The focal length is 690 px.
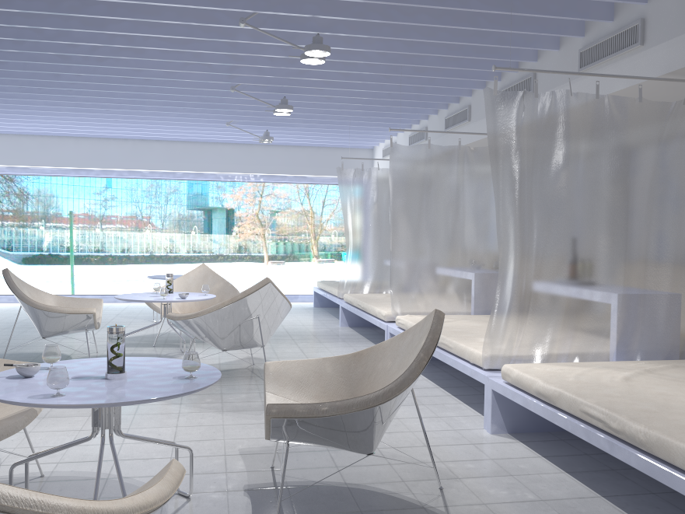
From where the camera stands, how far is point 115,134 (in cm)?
989

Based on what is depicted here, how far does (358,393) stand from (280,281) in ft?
31.4

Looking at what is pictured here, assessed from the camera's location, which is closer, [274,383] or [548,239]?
[274,383]

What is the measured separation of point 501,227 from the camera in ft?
12.5

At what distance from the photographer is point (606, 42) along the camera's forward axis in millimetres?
4449

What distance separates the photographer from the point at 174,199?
12153 mm

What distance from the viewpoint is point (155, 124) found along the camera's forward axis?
8962 millimetres

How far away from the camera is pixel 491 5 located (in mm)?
4253

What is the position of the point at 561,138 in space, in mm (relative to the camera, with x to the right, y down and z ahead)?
(1193, -643, 3751)

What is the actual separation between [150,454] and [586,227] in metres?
2.59

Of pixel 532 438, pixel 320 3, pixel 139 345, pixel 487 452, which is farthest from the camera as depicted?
pixel 139 345

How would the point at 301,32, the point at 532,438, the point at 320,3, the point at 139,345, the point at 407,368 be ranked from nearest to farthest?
the point at 407,368 → the point at 532,438 → the point at 320,3 → the point at 301,32 → the point at 139,345

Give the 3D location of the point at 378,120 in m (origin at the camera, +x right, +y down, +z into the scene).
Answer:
(0.44, -1.66, 8.44)

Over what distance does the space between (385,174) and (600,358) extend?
184 inches

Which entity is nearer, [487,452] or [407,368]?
[407,368]

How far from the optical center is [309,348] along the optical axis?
6.45 m

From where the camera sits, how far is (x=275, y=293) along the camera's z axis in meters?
4.95

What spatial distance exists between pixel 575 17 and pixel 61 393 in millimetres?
3749

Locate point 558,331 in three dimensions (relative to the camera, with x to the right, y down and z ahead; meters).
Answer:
(1.19, 0.41, 3.78)

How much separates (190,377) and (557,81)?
3.82 m

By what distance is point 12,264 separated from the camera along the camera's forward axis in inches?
460

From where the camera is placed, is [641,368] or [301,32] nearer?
[641,368]

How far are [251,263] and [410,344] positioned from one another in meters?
9.72
